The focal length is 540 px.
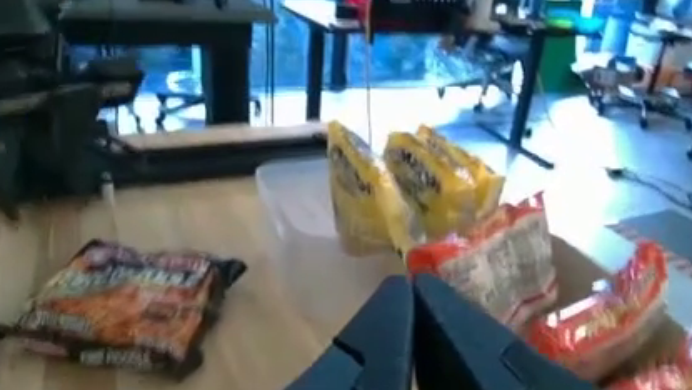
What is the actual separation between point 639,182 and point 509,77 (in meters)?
1.431

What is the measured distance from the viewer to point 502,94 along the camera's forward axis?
14.191 feet

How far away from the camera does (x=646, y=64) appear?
4.533 meters

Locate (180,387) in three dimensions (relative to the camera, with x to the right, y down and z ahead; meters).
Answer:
(-0.110, 0.128, 0.360)

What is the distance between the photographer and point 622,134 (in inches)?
150.77

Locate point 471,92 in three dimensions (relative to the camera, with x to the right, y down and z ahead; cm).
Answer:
(102.0, -83.2, 438.9)

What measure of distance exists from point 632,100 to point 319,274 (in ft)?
15.265

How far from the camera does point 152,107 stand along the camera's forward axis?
3437mm

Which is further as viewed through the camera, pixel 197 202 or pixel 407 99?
pixel 407 99

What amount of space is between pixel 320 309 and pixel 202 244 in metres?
0.153

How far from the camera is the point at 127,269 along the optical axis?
0.419 m

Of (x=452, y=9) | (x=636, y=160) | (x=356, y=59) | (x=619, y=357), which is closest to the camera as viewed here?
(x=619, y=357)

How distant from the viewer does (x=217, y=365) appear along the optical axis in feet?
1.250

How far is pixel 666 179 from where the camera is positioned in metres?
3.131

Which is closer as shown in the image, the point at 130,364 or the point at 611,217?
the point at 130,364

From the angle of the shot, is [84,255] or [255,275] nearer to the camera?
[84,255]

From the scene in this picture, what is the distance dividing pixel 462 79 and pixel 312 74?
1.835 meters

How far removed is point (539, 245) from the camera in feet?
1.263

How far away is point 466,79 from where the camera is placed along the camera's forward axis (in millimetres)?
4226

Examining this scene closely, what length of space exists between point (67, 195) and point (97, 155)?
56 millimetres

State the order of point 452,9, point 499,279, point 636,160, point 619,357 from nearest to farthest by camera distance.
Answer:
point 619,357 < point 499,279 < point 452,9 < point 636,160

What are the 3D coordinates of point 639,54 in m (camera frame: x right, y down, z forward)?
(2.538, -1.217, 4.600)

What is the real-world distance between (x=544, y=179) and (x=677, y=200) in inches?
27.83
